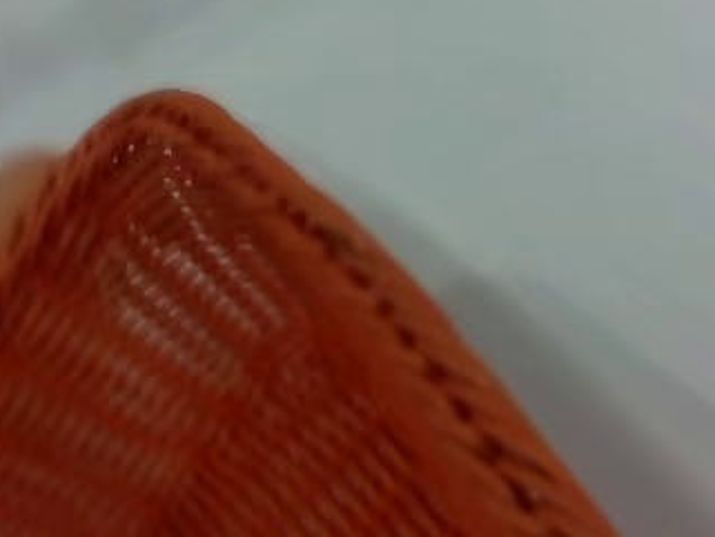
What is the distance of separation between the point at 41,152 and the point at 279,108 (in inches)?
4.54

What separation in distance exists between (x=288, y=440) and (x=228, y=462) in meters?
0.02

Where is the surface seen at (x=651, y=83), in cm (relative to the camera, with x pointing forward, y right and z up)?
(46.7, 10.3, 6.5)

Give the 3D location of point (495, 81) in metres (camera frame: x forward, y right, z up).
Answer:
(0.504, 0.052, 0.071)

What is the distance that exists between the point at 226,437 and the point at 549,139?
0.15 meters

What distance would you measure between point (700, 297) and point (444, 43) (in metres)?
0.18

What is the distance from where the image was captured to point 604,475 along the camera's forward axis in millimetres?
374

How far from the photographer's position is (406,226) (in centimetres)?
47.3

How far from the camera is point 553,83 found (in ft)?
1.61

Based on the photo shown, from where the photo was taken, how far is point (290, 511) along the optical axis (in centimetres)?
39.9

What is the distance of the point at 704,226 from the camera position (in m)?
0.41

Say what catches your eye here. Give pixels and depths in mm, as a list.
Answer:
- orange basket (239, 489): 414 mm

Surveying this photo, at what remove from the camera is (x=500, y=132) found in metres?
0.48

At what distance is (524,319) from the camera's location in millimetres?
422

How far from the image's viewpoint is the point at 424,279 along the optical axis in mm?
453
